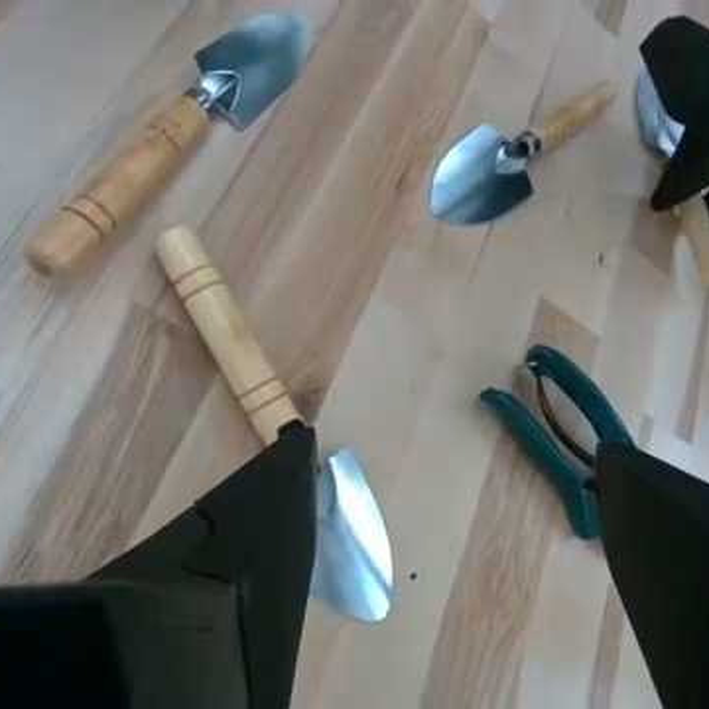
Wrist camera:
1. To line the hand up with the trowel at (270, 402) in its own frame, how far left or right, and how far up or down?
Move the gripper 6.8 centimetres left and 4.3 centimetres down.
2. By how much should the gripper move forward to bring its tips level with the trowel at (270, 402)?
The trowel at (270, 402) is 12.7 centimetres ahead.
